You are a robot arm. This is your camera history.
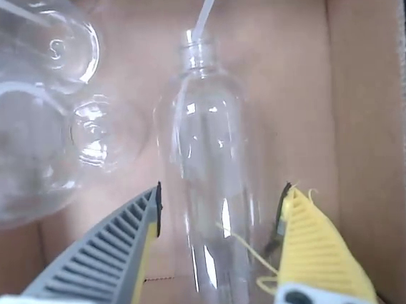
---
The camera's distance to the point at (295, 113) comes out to 15.6 cm.
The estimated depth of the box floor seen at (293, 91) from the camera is 15.6 cm.
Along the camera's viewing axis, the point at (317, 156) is 15.7 cm out.
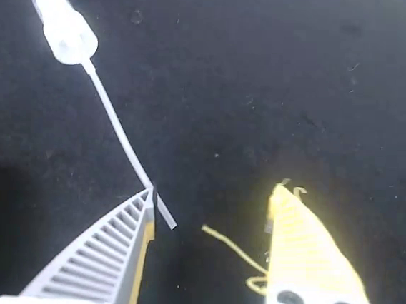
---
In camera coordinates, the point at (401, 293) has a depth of 19.3 cm.
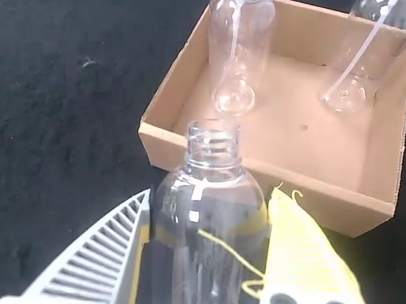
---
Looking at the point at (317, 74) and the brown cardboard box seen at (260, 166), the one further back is the point at (317, 74).
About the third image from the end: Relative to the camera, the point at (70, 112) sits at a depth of 15.9 cm.
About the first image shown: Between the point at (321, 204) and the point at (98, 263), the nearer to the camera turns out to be the point at (98, 263).
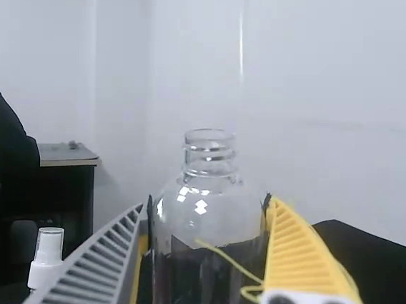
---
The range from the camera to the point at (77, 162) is 158.7 cm.
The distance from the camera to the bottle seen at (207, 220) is 11.2 cm.
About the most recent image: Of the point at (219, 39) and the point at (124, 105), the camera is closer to the point at (219, 39).
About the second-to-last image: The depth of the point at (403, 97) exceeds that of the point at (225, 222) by 12.0 cm.
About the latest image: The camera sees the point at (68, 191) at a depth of 166.0 cm.
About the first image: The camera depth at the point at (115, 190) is 16.3 cm.
